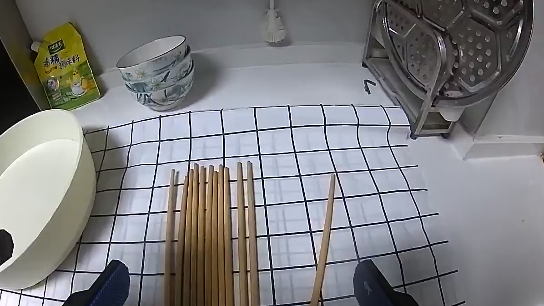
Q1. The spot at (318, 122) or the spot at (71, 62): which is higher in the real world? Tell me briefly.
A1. It's the spot at (71, 62).

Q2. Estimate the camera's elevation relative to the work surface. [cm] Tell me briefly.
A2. It's 27.8cm up.

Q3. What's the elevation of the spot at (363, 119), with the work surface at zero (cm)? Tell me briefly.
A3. Its height is 3.2cm.

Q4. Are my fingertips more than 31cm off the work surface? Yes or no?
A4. No.

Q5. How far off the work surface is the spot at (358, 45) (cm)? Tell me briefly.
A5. Its height is 4.1cm.

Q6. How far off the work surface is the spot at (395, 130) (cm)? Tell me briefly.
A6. It's 2.3cm up.

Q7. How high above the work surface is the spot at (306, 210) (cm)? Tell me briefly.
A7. It's 0.0cm up.

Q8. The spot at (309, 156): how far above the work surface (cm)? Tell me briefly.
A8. It's 0.0cm up.

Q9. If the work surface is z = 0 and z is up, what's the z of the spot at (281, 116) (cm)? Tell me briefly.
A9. It's 2.6cm up.

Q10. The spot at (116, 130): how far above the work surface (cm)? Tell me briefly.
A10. Its height is 1.7cm.

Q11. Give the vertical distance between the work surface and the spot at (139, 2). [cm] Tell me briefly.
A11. Its height is 16.6cm.

